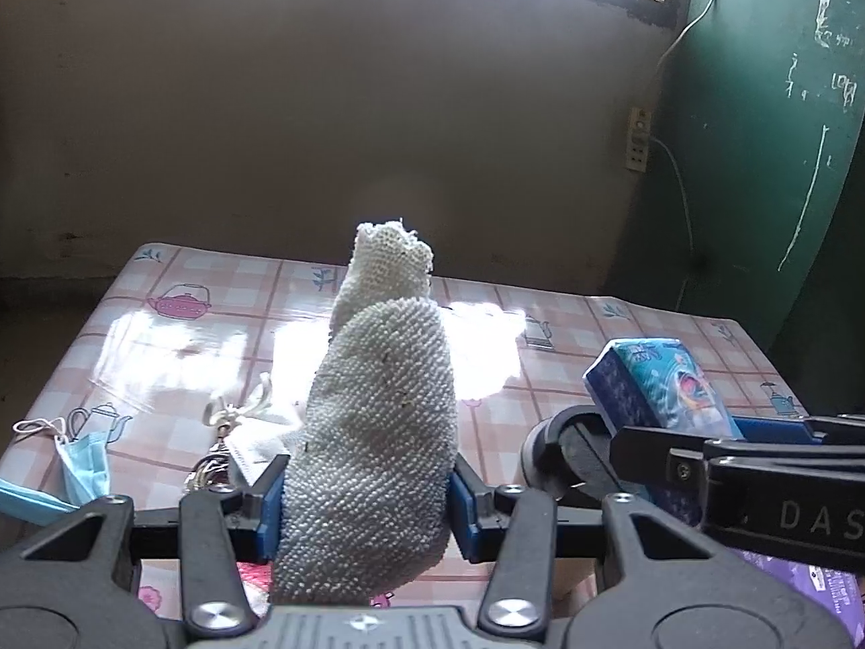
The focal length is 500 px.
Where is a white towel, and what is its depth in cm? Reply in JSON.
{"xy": [364, 525], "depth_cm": 11.2}
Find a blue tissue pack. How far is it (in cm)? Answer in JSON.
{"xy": [644, 382], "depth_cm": 15.4}
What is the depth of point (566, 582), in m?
0.265
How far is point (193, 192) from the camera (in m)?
1.046
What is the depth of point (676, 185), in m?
1.005
